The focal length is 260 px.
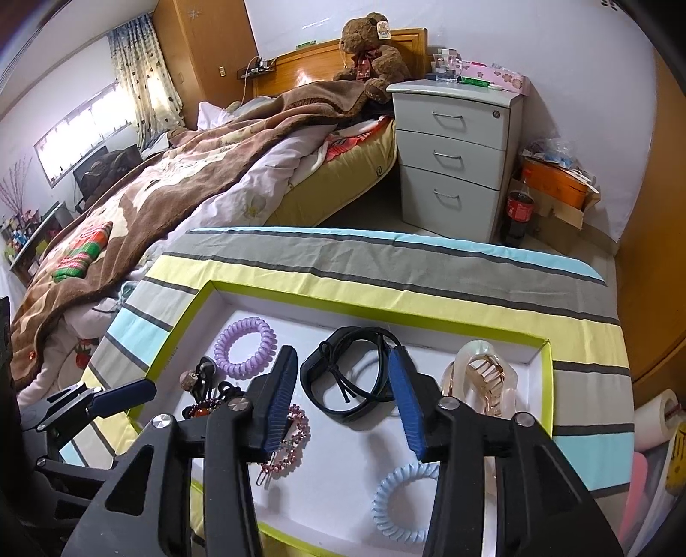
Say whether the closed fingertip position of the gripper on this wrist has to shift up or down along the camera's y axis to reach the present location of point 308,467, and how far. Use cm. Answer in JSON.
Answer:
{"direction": "down", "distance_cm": 7.7}

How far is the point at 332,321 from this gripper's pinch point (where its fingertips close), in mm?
68

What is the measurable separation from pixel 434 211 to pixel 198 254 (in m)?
0.860

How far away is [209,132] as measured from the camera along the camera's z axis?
1.099m

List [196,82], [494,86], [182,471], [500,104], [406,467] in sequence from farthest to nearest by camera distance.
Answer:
[196,82] > [494,86] > [500,104] > [406,467] > [182,471]

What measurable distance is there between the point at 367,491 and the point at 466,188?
0.888m

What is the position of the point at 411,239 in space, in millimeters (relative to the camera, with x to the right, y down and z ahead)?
(70, -49, 256)

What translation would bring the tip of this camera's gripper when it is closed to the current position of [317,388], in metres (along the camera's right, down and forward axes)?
(-0.018, 0.033, 0.044)

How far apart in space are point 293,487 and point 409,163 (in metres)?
0.962

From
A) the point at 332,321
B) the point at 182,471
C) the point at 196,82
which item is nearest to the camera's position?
the point at 182,471

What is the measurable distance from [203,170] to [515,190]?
1086mm

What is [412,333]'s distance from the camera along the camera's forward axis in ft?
0.570

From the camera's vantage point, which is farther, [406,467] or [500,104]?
[500,104]

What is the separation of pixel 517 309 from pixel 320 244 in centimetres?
20.1

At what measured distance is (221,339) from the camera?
0.205m

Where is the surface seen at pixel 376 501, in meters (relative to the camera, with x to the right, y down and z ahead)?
(0.020, 0.123, 0.114)

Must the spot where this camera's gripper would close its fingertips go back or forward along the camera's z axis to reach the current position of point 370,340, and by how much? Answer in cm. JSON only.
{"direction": "forward", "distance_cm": 4.9}

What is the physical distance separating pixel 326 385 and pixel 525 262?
0.709 feet

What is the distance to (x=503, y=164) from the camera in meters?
0.626

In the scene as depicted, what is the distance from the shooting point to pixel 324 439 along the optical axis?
149 millimetres

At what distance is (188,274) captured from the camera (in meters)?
0.290

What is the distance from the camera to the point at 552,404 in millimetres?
104

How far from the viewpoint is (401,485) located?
12.0 cm

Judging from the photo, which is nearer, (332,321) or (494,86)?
(332,321)

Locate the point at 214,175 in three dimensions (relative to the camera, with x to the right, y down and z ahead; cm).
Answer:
(-39.2, -34.7, 69.5)

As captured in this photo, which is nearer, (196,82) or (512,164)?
(512,164)

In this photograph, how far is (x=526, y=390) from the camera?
0.140 meters
